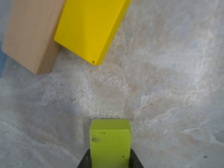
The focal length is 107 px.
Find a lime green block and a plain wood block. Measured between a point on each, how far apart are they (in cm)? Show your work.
Lime green block: at (109, 140), depth ≈ 7.6 cm
Plain wood block: at (31, 33), depth ≈ 6.7 cm
Offset across the image ≈ 8.2 cm
Depth offset = 7.6 - 6.7 = 0.9 cm
Distance = √(offset across the image² + depth offset²) = √(8.2² + 0.9²) = 8.2 cm
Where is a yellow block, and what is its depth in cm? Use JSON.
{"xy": [90, 27], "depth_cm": 6.0}
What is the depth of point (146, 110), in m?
0.083
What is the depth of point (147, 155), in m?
0.094
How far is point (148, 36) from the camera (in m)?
0.070
